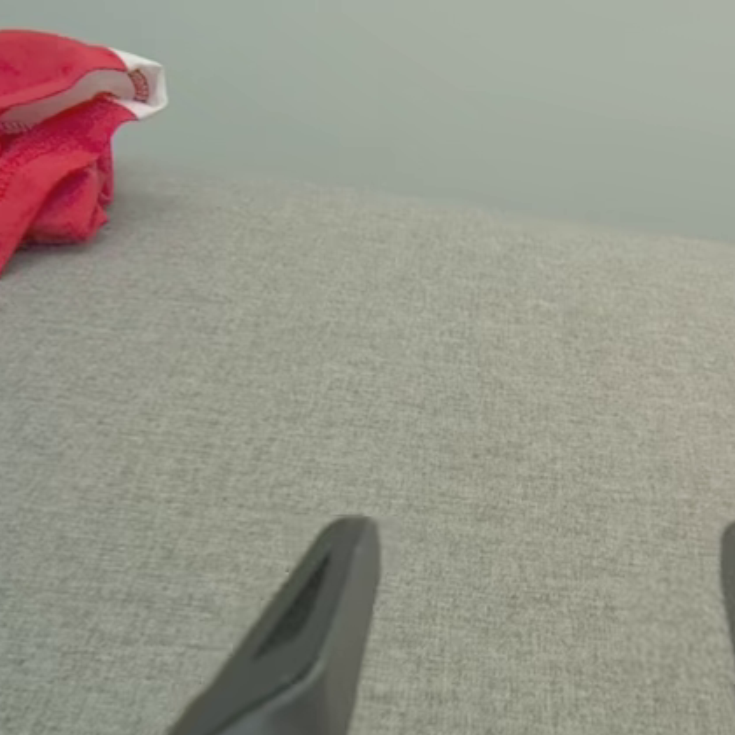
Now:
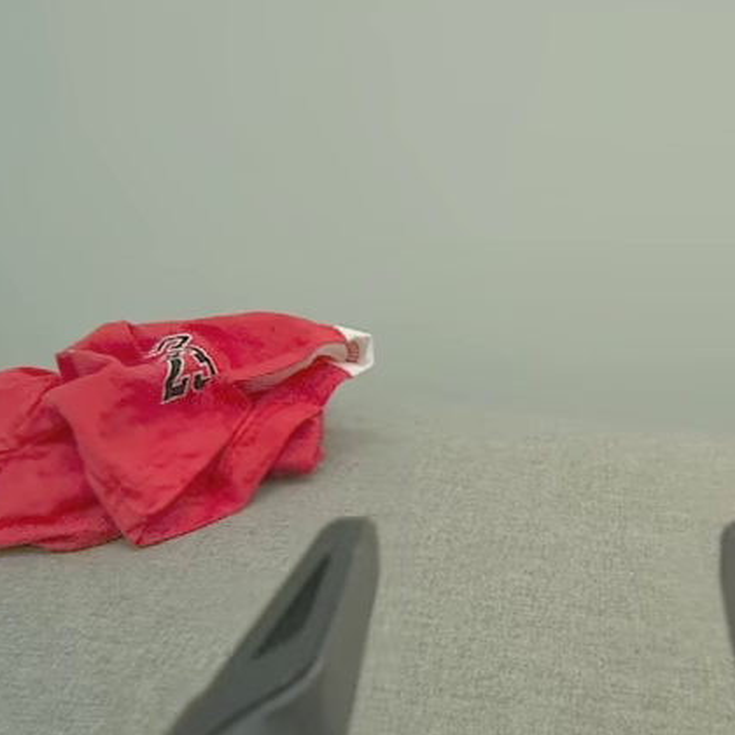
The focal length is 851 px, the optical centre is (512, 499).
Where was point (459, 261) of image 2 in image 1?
[314, 17]
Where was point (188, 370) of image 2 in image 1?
out of view
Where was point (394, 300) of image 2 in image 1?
[239, 63]
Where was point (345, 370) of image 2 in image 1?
[129, 109]
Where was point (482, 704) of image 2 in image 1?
[275, 515]
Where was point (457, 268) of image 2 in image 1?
[312, 26]
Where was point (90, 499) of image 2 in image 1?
out of view
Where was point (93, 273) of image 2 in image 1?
out of view
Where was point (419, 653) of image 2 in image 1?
[202, 455]
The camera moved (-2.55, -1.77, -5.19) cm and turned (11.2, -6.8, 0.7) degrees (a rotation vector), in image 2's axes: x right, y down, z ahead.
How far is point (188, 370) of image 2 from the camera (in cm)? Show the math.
Match in image 1: out of view, so can't triangulate
Depth by eye: about 38.2 cm
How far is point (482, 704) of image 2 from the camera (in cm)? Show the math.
Match in image 1: (275, 515)
Lens distortion: small
Without the rotation = (275, 515) rotated by (-11.2, 6.8, -0.7) degrees = (378, 684)
Shift in x = 378 - 482 = -104 px
Pixels from centre = 378 - 512 = -134 px
Depth = (focal length * move right - pixels from centre * move ahead) / shift = (851 * (-2.55) - (-134) * (-5.19)) / (-104) = (-2170.05 - 695.46) / (-104) = -2865.51 / (-104) = 27.6 cm
